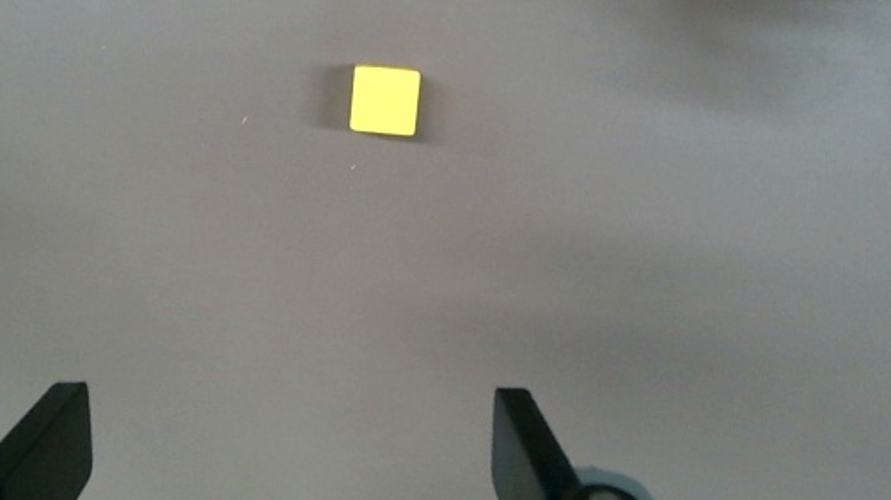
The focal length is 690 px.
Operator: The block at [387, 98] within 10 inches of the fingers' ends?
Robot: no
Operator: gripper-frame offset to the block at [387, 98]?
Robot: right 1.9 inches, up 2.4 inches and forward 14.9 inches
